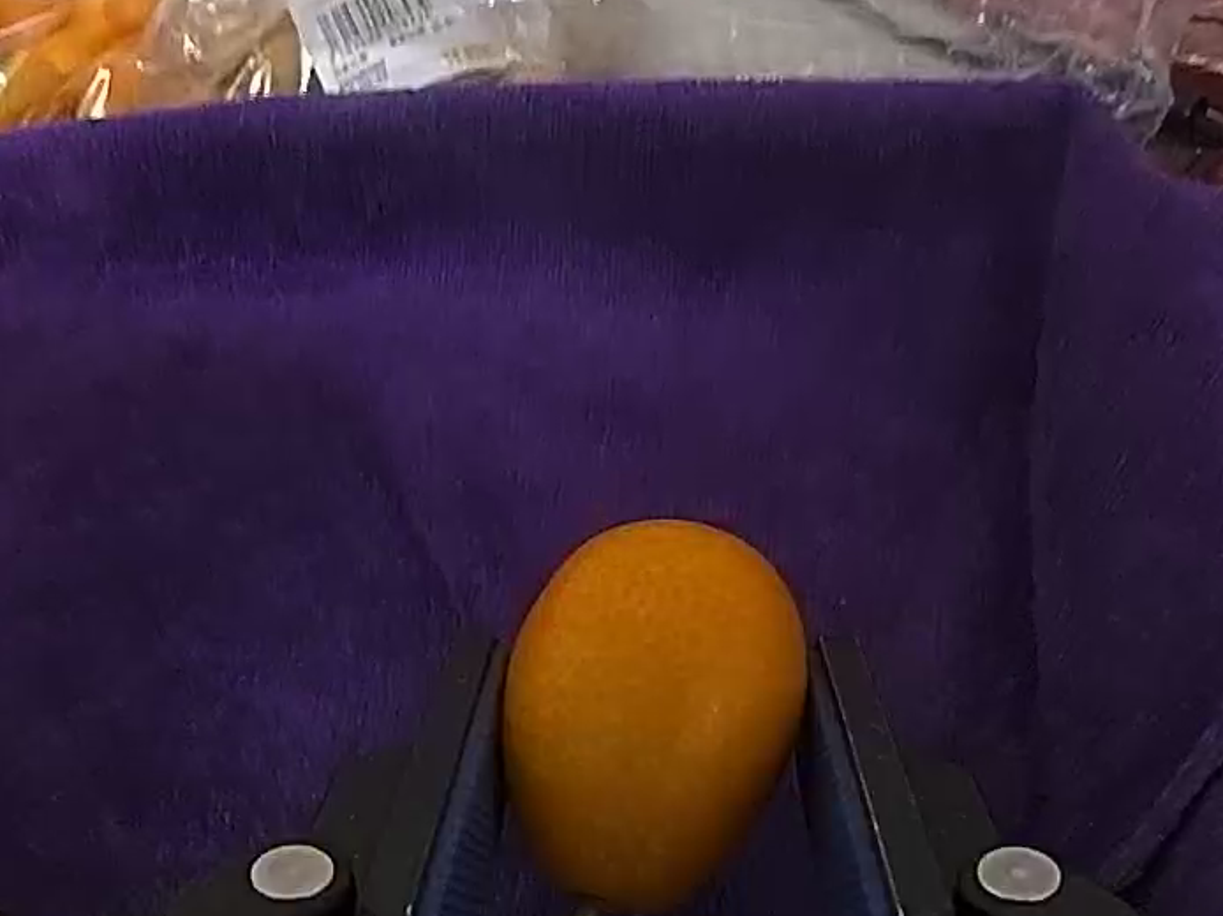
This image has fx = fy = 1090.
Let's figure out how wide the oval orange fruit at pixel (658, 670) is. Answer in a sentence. The width across the oval orange fruit at pixel (658, 670) works out to 2.9 cm.
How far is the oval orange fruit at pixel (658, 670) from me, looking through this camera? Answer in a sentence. Measured from the camera, the oval orange fruit at pixel (658, 670) is 10.1 cm away.
